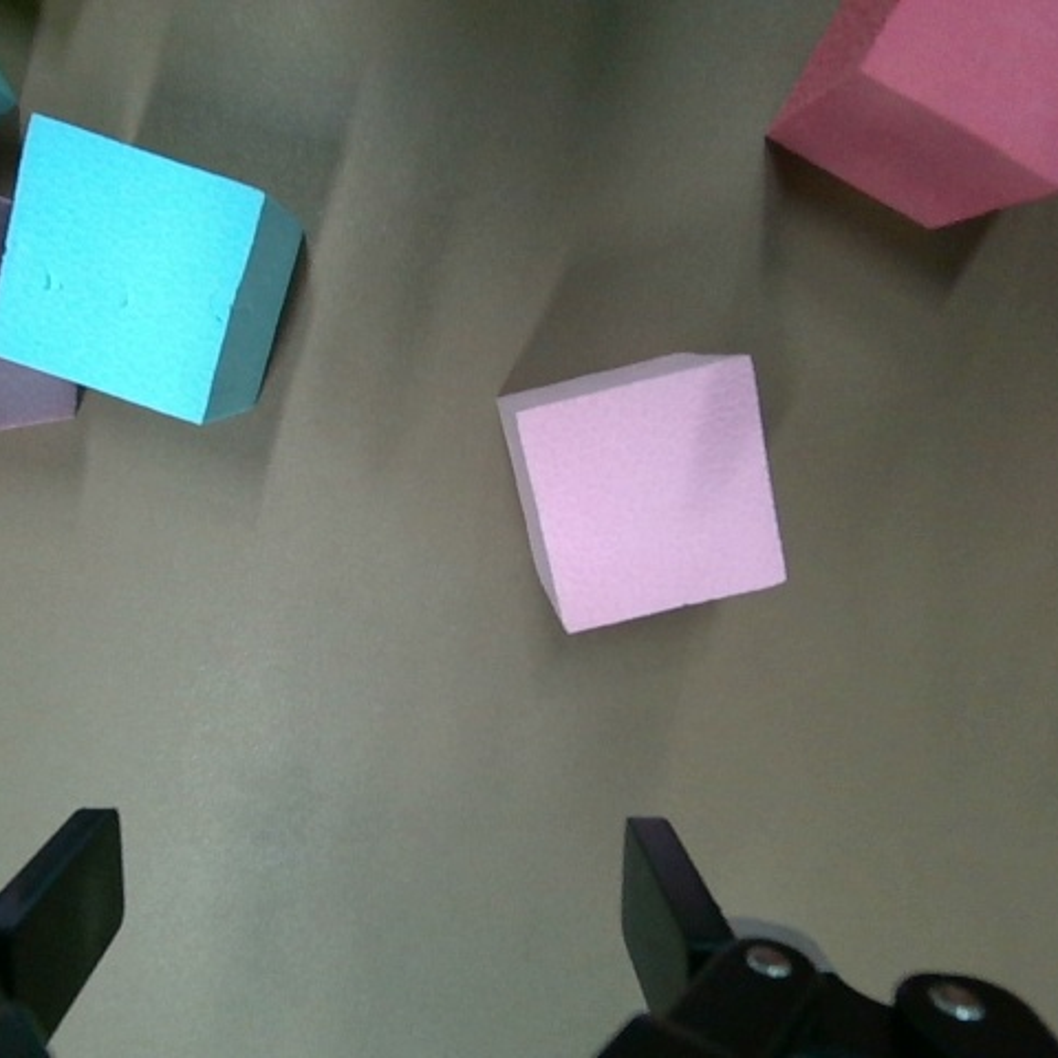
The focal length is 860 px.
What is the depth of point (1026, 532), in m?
0.28
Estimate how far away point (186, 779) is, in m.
0.31
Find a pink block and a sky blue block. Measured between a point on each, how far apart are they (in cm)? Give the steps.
Pink block: pixel (638, 461), depth ≈ 21.4 cm
Sky blue block: pixel (148, 265), depth ≈ 21.0 cm
Gap across the image ≈ 13.1 cm
Depth gap = 21.4 - 21.0 = 0.4 cm
Total distance = √(gap across the image² + depth gap²) = √(13.1² + 0.4²) = 13.1 cm
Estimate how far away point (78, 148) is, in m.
0.20
